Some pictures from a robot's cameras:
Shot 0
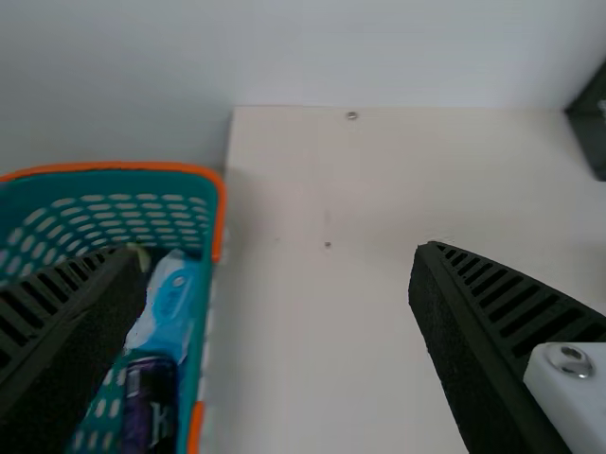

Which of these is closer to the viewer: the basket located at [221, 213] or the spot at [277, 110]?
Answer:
basket located at [221, 213]
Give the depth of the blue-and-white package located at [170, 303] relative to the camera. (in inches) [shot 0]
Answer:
19.1
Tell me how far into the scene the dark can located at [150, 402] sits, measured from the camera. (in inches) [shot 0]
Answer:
16.6
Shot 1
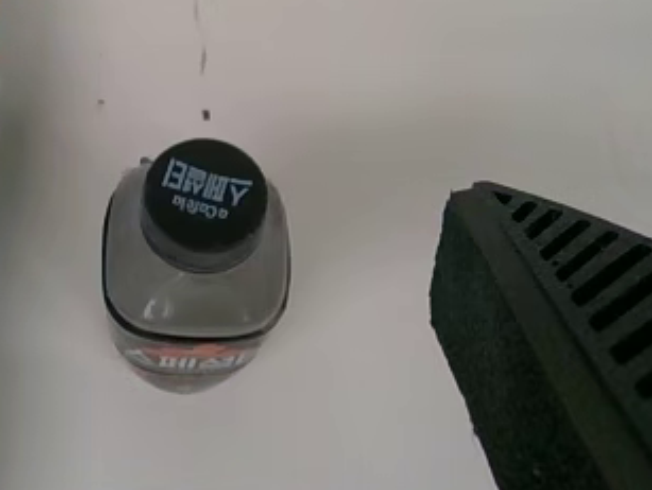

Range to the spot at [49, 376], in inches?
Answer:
15.1
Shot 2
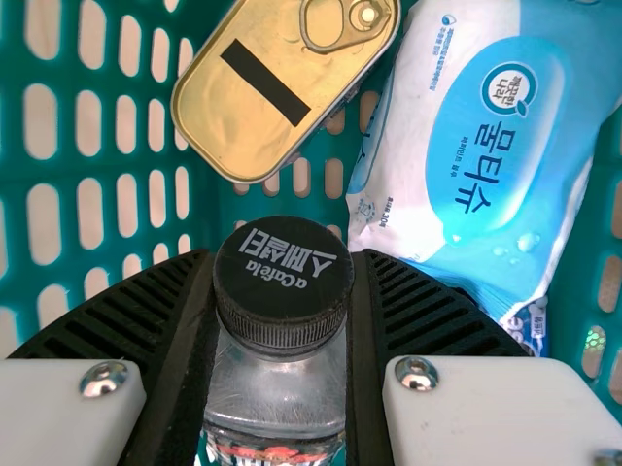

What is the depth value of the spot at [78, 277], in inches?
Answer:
5.3
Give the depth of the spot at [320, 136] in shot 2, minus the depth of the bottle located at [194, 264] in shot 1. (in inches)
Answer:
-1.7
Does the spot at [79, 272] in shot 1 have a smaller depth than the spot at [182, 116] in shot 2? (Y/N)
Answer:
N.
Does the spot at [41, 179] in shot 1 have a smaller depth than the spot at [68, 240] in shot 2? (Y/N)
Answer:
N.
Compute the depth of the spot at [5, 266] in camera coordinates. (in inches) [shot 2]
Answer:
4.3
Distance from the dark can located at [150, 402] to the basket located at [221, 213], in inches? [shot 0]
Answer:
9.4
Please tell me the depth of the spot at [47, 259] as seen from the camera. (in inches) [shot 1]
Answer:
15.8
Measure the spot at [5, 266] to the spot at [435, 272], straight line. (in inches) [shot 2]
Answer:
6.3
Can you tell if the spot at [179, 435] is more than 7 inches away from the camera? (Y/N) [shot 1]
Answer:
Y.
